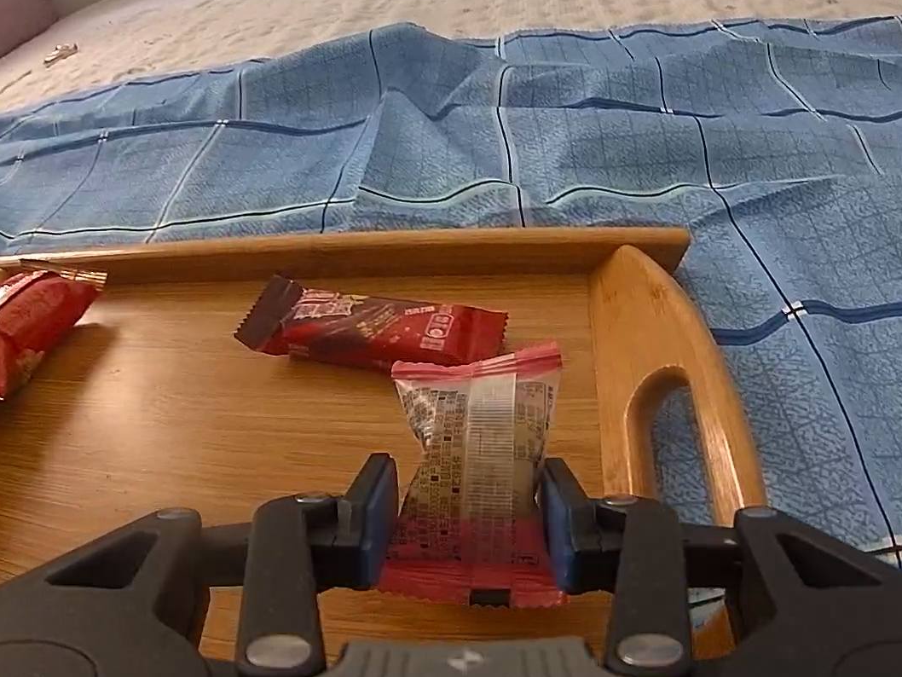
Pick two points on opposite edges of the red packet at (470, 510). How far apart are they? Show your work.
Physical size ~ 5.3 cm
Endpoints: (469, 364), (471, 602)
Size in the image = sqrt((471 - 469)**2 + (602 - 364)**2) = 238 px
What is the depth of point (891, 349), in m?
0.209
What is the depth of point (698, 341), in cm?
18.3
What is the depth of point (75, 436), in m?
0.212
